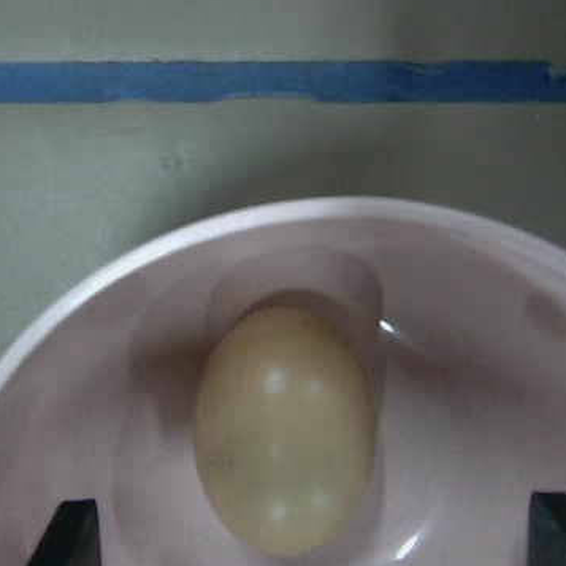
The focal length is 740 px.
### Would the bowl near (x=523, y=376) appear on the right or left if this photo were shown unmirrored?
right

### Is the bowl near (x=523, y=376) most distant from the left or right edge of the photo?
left

